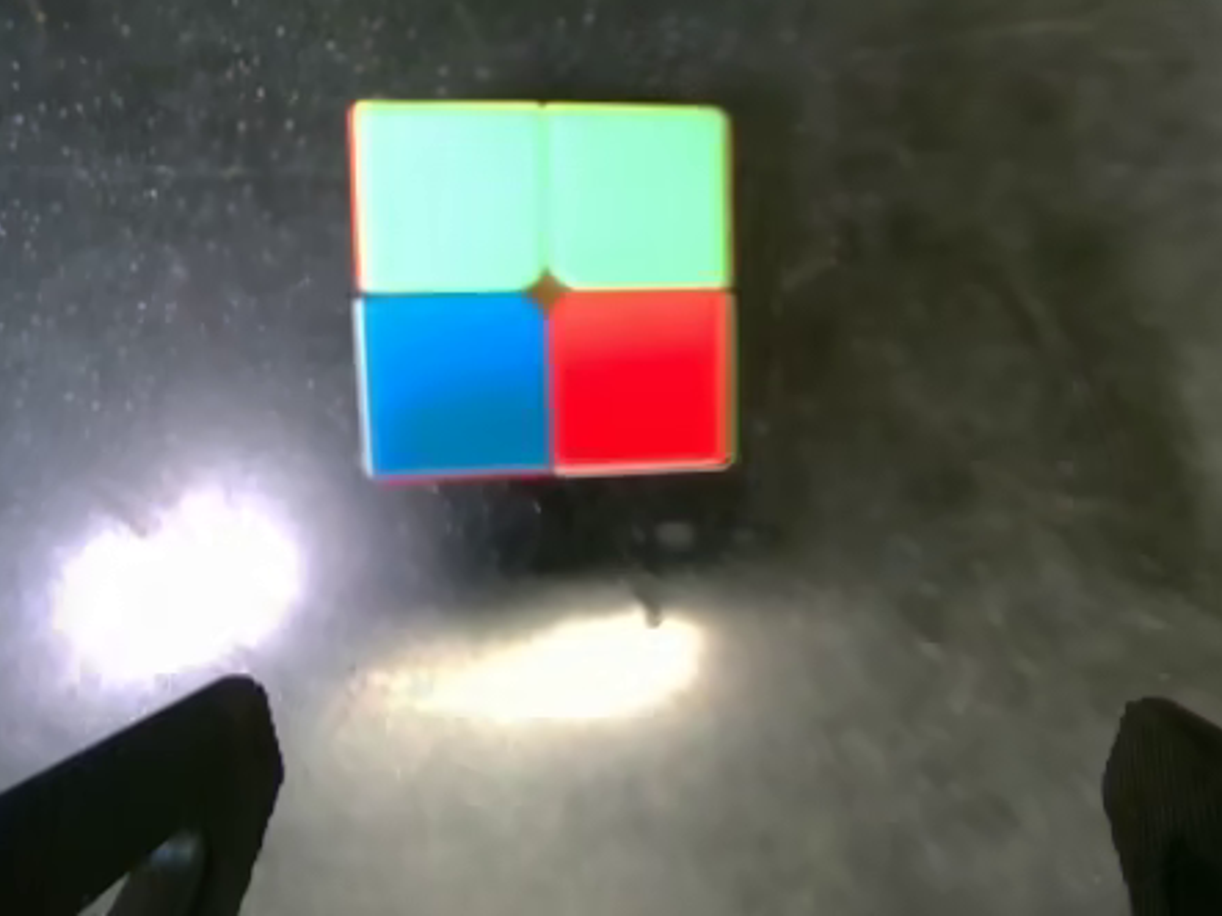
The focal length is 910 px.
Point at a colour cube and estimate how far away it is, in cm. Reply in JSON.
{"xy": [542, 211], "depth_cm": 12.2}
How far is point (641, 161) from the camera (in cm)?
12.4
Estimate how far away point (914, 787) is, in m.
0.192
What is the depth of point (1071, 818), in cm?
19.8
